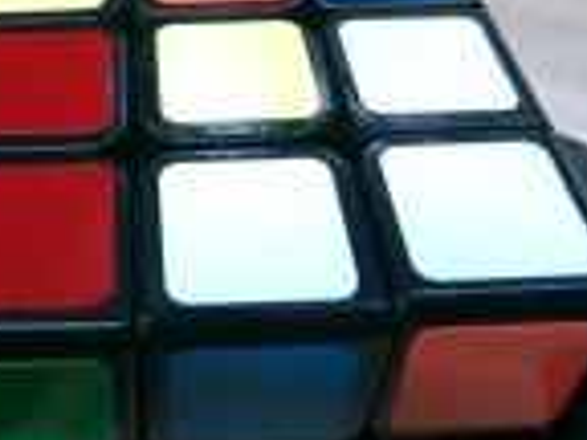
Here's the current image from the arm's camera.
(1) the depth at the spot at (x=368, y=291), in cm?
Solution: The spot at (x=368, y=291) sits about 6.8 centimeters away.
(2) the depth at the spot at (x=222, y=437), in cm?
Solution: The spot at (x=222, y=437) sits about 7.5 centimeters away.
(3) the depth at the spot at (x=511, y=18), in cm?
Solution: The spot at (x=511, y=18) sits about 20.9 centimeters away.
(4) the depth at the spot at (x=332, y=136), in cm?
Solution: The spot at (x=332, y=136) sits about 7.9 centimeters away.
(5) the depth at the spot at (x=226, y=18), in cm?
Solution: The spot at (x=226, y=18) sits about 8.4 centimeters away.
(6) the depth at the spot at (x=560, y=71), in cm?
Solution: The spot at (x=560, y=71) sits about 20.0 centimeters away.
